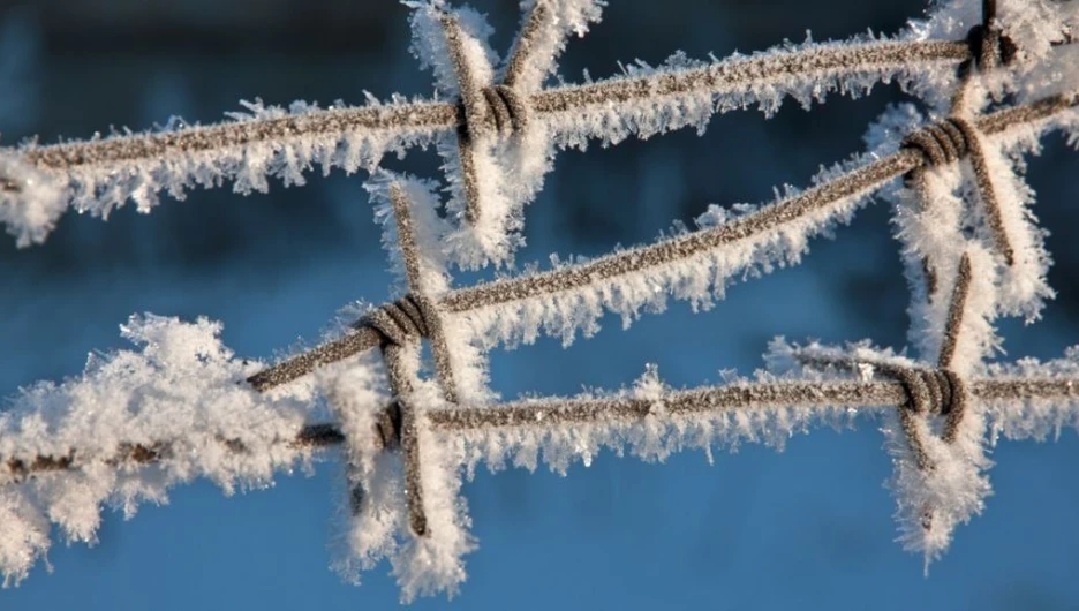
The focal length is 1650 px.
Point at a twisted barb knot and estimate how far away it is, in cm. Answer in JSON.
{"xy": [929, 389], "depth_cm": 19.5}
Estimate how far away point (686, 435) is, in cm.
18.6
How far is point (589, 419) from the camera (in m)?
0.18
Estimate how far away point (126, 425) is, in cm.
17.2
